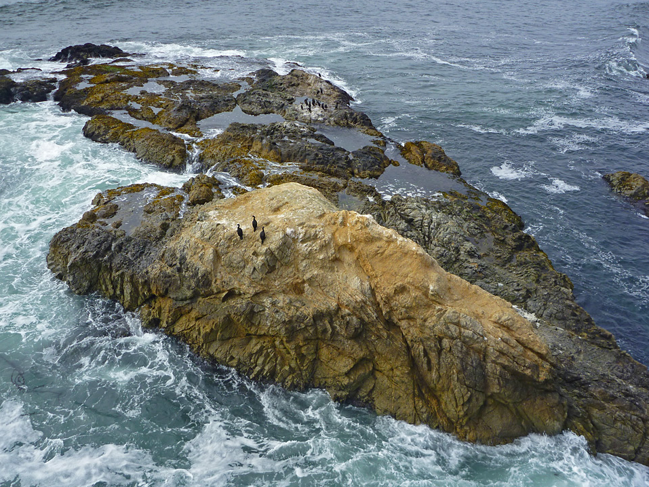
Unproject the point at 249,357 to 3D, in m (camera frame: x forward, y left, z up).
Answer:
(23.39, 4.01, -6.05)

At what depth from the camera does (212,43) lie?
7618 centimetres

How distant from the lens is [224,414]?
21.7m

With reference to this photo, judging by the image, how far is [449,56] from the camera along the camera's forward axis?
245 feet

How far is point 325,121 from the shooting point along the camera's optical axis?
45.6 meters

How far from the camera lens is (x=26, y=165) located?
130ft

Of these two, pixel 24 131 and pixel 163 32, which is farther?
pixel 163 32

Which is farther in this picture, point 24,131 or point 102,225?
point 24,131

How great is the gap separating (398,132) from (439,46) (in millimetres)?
41831

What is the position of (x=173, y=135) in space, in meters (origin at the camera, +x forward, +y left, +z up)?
(41.73, 14.15, 10.11)

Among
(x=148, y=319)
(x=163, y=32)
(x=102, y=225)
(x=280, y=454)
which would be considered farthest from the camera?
(x=163, y=32)

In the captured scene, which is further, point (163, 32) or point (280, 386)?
point (163, 32)

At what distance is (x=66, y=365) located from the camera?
23636 millimetres

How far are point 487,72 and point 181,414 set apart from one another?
65.3 meters

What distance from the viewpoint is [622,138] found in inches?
1916

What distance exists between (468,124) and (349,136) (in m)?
16.2

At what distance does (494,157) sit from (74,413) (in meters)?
40.9

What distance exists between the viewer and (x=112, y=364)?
2379 centimetres

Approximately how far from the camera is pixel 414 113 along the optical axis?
173 feet

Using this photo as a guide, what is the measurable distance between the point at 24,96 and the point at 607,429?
206 feet

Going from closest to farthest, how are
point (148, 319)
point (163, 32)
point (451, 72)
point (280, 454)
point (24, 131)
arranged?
point (280, 454), point (148, 319), point (24, 131), point (451, 72), point (163, 32)

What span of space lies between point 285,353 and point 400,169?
22.2m

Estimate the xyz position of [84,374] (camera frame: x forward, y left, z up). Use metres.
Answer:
(23.23, 12.67, -6.90)
